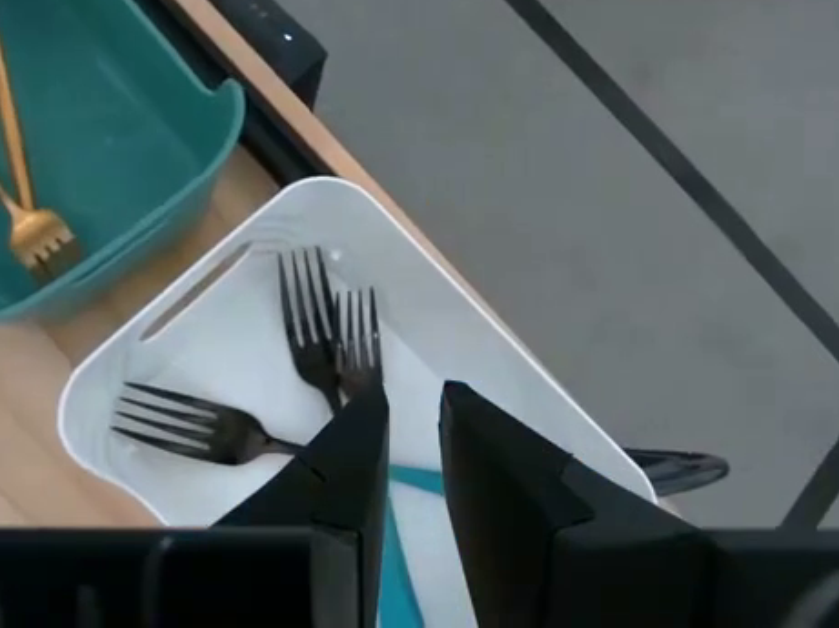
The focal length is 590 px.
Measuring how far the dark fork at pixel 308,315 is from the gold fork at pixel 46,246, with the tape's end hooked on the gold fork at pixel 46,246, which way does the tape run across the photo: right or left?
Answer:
right
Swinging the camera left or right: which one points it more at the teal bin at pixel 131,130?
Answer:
left
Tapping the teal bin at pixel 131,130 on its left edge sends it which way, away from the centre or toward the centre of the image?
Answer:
toward the centre
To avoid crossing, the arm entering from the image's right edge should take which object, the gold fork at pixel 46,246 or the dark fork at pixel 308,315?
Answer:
the dark fork
